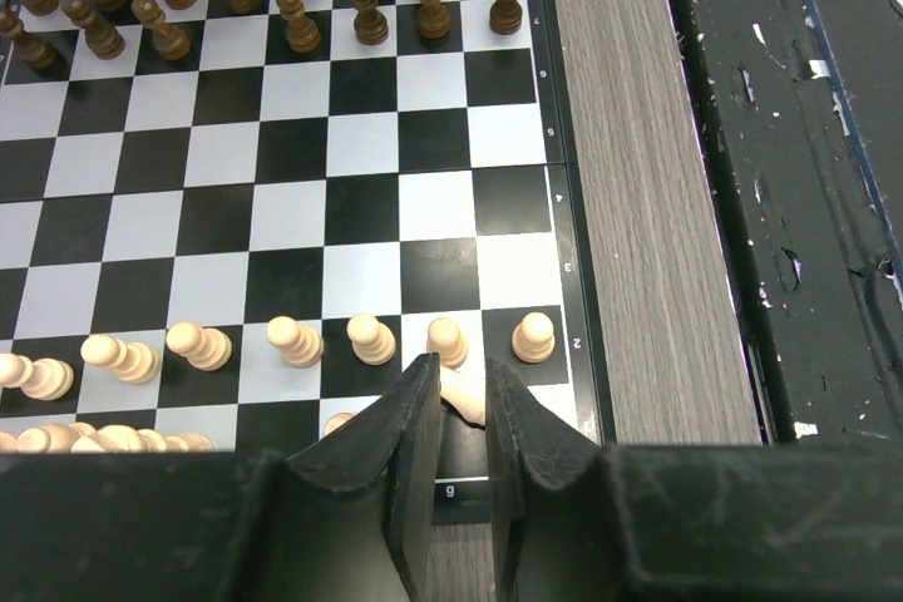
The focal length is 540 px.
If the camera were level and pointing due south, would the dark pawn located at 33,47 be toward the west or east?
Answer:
East.
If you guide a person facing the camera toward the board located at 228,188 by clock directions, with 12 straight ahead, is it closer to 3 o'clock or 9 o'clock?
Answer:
3 o'clock.
